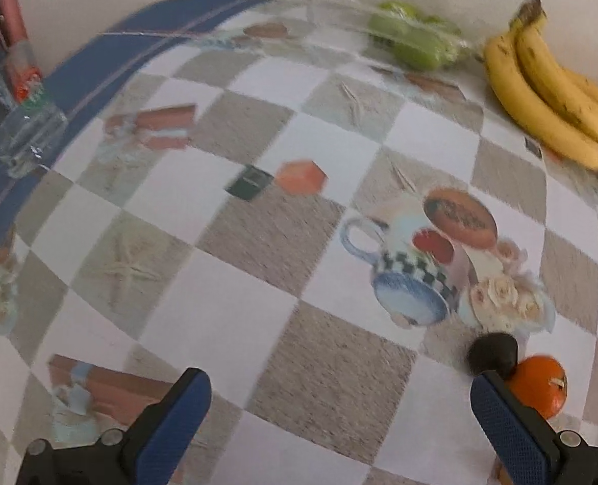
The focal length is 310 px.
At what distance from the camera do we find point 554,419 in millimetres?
115

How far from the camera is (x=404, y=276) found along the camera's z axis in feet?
0.525

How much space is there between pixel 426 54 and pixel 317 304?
25.0 centimetres

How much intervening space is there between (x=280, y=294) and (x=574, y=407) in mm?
196

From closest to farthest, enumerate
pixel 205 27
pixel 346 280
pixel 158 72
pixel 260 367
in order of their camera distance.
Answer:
pixel 260 367 < pixel 346 280 < pixel 158 72 < pixel 205 27

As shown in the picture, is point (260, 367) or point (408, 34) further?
point (408, 34)

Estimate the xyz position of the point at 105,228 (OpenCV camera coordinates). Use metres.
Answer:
(-0.126, -0.013, 0.176)

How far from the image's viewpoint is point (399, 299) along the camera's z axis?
15.4 cm

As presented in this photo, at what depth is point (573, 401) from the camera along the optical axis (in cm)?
11.8

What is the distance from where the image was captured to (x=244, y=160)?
0.646ft

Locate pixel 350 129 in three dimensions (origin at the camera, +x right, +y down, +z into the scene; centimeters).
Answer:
(3.4, -8.1, 21.0)

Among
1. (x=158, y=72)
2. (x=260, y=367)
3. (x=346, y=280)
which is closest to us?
(x=260, y=367)

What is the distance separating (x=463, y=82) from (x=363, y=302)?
0.263 m

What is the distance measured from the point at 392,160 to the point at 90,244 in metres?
0.204

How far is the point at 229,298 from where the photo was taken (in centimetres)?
15.5

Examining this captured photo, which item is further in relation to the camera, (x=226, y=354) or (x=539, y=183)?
(x=539, y=183)

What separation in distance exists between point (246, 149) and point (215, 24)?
0.833 ft

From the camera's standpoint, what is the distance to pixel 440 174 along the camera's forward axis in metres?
0.193

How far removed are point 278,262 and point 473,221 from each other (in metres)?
0.123

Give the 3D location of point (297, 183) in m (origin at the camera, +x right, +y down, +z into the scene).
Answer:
(-0.001, -0.036, 0.188)

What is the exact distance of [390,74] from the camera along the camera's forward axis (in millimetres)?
252

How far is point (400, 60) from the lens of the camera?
0.887 feet
